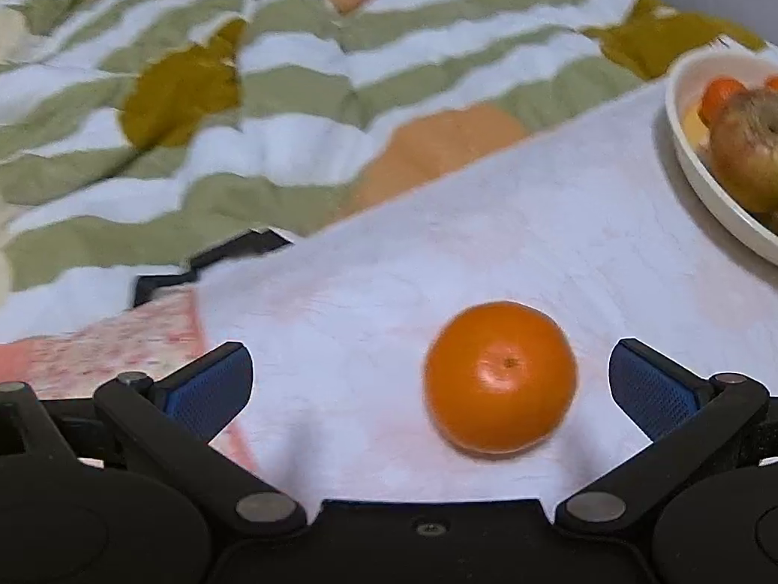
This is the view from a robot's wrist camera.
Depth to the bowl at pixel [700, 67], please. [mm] 345 mm, roughly.
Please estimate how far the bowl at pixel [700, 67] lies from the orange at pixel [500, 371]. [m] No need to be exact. 0.27 m
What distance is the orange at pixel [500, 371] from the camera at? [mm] It's about 189 mm away.
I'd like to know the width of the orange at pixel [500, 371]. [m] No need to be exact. It measures about 0.06 m.
